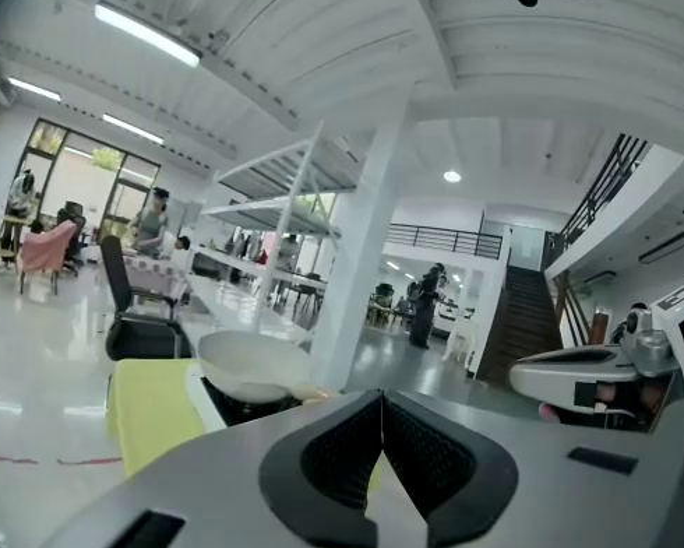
**Let me know the depth of the surface at (545, 295). Use a full sentence.**
The camera sees the surface at (545, 295) at a depth of 3.44 m.

**distance from camera to the pan at pixel (253, 364)? Use a full sentence.**
The pan at pixel (253, 364) sits 0.60 m from the camera.

**Of the surface at (247, 148) and the surface at (501, 315), which has the smaller depth? Use a full sentence.**
Between the surface at (247, 148) and the surface at (501, 315), the lens is nearest to the surface at (501, 315).

